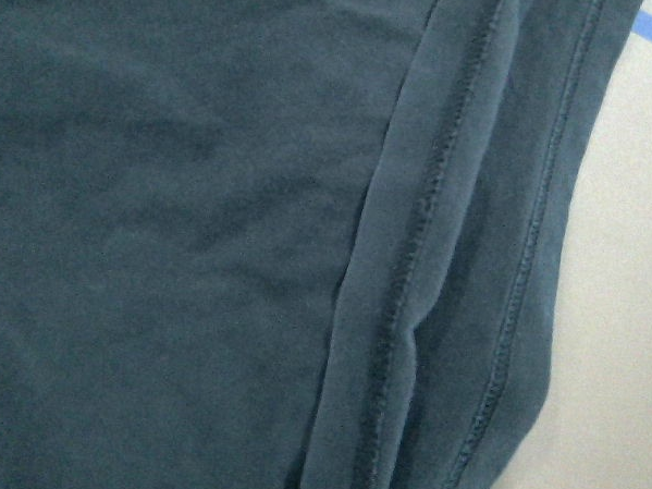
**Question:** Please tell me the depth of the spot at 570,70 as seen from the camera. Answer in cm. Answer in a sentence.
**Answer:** The estimated depth of the spot at 570,70 from the camera is 18.2 cm.

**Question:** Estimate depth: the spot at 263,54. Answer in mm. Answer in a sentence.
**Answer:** The spot at 263,54 has a depth from the camera of 161 mm.

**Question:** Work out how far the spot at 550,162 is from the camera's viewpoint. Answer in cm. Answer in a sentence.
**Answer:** Seen from the camera, the spot at 550,162 lies at a depth of 17.7 cm.

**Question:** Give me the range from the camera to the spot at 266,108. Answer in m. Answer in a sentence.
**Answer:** The spot at 266,108 appears at a camera distance of 0.160 m.

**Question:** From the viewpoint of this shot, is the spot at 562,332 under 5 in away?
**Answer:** no

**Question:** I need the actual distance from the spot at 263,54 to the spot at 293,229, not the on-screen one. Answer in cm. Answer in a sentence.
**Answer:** The vector from the spot at 263,54 to the spot at 293,229 has a length of 5.7 cm.

